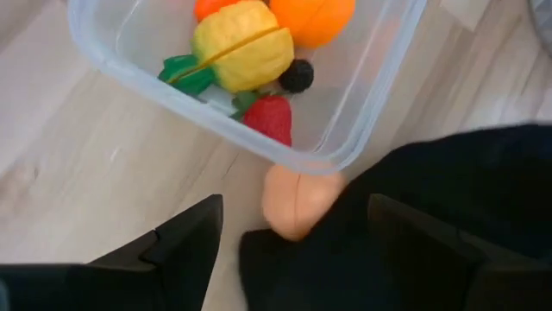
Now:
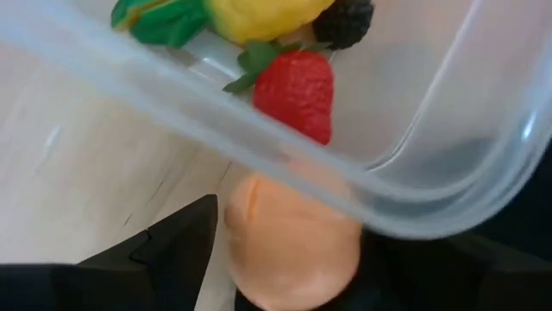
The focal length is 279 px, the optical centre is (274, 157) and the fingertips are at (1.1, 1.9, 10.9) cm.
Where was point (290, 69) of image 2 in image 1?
[264, 107]
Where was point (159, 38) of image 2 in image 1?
[190, 89]
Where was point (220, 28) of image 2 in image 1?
[222, 84]
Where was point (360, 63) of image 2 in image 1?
[310, 100]
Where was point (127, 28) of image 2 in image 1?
[171, 84]
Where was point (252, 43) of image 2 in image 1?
[241, 92]
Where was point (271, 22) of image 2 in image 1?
[252, 80]
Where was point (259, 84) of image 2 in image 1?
[247, 116]
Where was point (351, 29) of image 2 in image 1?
[300, 82]
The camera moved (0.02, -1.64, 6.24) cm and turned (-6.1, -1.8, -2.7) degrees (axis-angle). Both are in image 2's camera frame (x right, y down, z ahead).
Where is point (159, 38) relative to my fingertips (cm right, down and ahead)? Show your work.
Same point in image 1: (190, 89)
Lens distortion: small
With the camera's turn undone = (190, 89) rotated by (6.1, 1.8, 2.7) degrees = (201, 54)
Disparity in x = 201 - 159 = 42 px
Pixels from centre = 201 - 274 = -73 px
Depth = (focal length * move right - pixels from centre * move ahead) / disparity = (279 * 0.02 - (-73) * 6.24) / 42 = (5.58 - (-455.52)) / 42 = 461.1 / 42 = 11.0 cm
Right of the camera = (x - centre x) * depth / focal length = (159 - 274) * 11.0 / 279 = -4.5 cm
Down from the camera = (y - centre y) * depth / focal length = (38 - 157) * 11.0 / 279 = -4.7 cm
Offset = (right, down, depth) - fingertips = (-4.5, -4.7, 11.0) - (1.1, 1.9, 10.9) = (-5.6, -6.6, 0.1) cm
Between the fingers? no
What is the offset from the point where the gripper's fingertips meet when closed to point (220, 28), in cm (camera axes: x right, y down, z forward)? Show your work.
Same point in image 1: (222, 84)
Lens distortion: small
With the camera's turn undone = (222, 84) rotated by (6.1, 1.8, 2.7) degrees = (234, 49)
Disparity in y = 49 - 28 = 21 px
Pixels from centre = 49 - 157 = -108 px
Depth = (focal length * move down - pixels from centre * move ahead) / disparity = (279 * (-1.64) - (-108) * 6.24) / 21 = (-457.56 - (-673.92)) / 21 = 216.36 / 21 = 10.3 cm
Right of the camera = (x - centre x) * depth / focal length = (220 - 274) * 10.3 / 279 = -2.0 cm
Down from the camera = (y - centre y) * depth / focal length = (28 - 157) * 10.3 / 279 = -4.8 cm
Offset = (right, down, depth) - fingertips = (-2.0, -4.8, 10.3) - (1.1, 1.9, 10.9) = (-3.1, -6.7, -0.6) cm
Between the fingers? no
